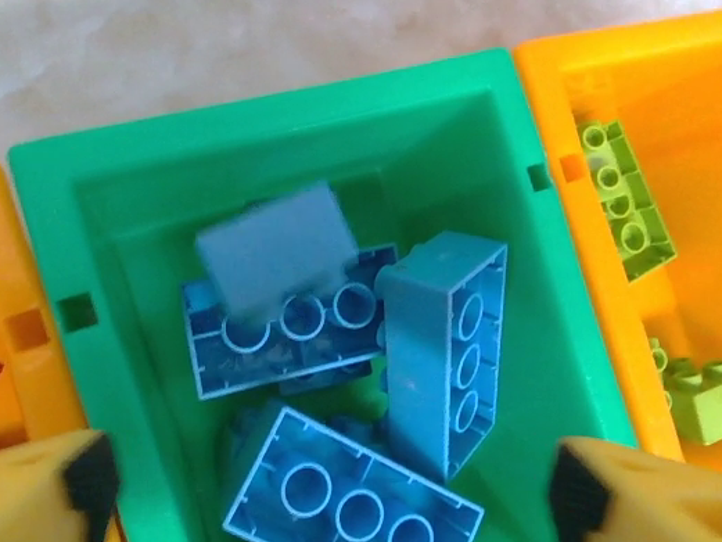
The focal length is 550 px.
**Question:** Camera distance of the spot at (x=494, y=17)? Measure in millimeters. Answer in JSON.
**Answer:** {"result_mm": 234}

**Question:** Camera distance of the spot at (x=327, y=456)? Measure in millimeters. Answer in JSON.
**Answer:** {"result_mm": 139}

**Question:** Camera distance of the spot at (x=532, y=388)? Measure in millimeters. Answer in JSON.
**Answer:** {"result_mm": 155}

**Question:** Camera distance of the spot at (x=283, y=28)? Measure in millimeters. Answer in JSON.
**Answer:** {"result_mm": 202}

**Question:** Camera distance of the spot at (x=266, y=129)? Measure in millimeters. Answer in JSON.
**Answer:** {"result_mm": 117}

**Question:** Camera distance of the spot at (x=97, y=2)? Measure in millimeters. Answer in JSON.
**Answer:** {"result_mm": 180}

**Question:** What is the distance between the spot at (x=86, y=43) and the spot at (x=266, y=129), measured point to point? Measure in millimeters. Answer in JSON.
**Answer:** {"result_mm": 106}

